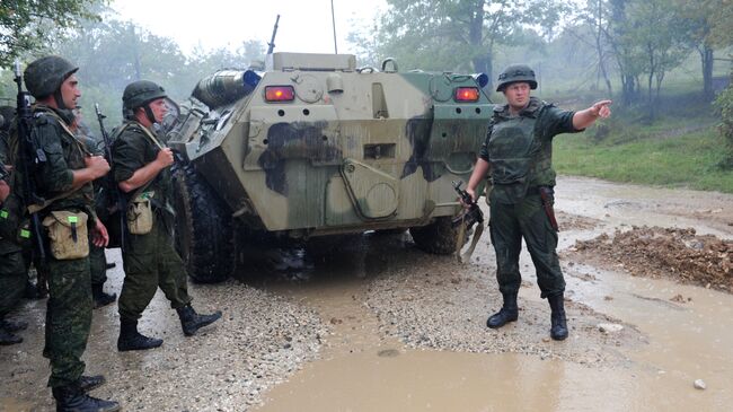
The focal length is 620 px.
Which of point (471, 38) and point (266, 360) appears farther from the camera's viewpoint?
point (471, 38)

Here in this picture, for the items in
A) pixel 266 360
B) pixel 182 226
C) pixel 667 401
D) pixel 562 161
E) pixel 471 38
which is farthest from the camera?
pixel 471 38

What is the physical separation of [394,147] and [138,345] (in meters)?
2.34

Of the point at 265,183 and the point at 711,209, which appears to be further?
the point at 711,209

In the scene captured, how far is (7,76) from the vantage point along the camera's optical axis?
2209 centimetres

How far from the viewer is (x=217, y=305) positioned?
470 centimetres

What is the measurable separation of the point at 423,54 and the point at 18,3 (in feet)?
61.5

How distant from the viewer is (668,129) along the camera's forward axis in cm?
1831

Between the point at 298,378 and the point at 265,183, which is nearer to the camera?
the point at 298,378

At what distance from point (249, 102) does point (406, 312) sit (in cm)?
185

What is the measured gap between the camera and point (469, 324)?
4105mm

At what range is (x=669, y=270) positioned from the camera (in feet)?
17.3

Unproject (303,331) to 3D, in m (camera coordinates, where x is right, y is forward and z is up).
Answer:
(-0.41, 4.09, -0.83)

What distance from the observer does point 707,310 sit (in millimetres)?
4352

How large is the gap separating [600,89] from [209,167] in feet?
89.8

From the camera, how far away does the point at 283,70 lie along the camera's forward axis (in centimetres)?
482

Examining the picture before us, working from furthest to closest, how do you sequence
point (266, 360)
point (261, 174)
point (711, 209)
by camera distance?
point (711, 209)
point (261, 174)
point (266, 360)

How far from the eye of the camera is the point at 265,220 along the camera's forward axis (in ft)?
15.0

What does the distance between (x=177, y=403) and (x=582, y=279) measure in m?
3.53

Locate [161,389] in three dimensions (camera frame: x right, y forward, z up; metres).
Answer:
(-1.09, 3.28, -0.98)

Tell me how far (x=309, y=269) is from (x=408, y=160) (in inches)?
64.4

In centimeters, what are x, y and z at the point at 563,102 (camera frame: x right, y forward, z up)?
(838, 2627, 442)

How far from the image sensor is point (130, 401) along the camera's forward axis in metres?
3.19
